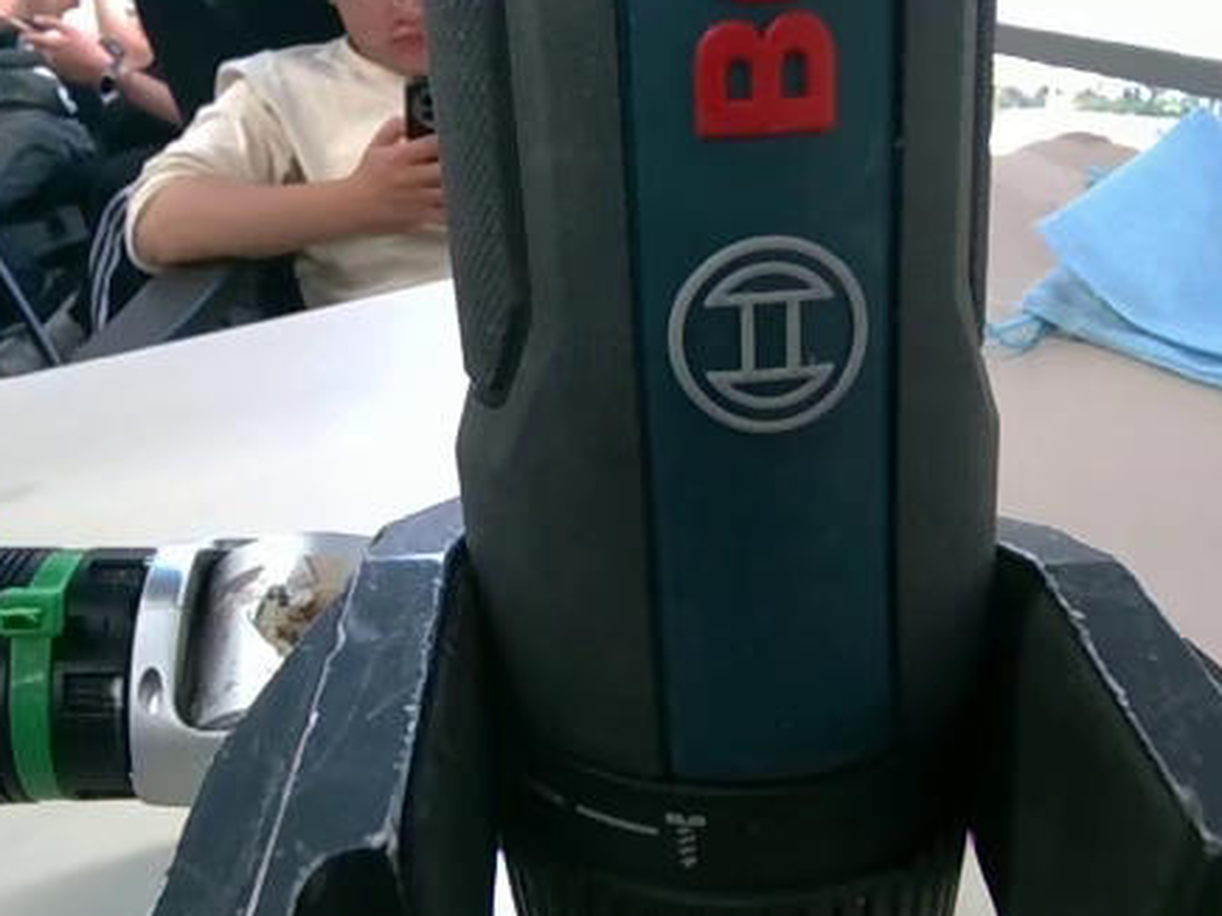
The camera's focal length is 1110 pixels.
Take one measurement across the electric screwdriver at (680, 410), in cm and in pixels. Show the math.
Real size: about 3.3 cm
Edges: (467, 410), (990, 410)
Size in pixels = 990 - 467 = 523 px
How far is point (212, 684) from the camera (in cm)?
24.4
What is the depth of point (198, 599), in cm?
25.0
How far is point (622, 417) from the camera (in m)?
0.07
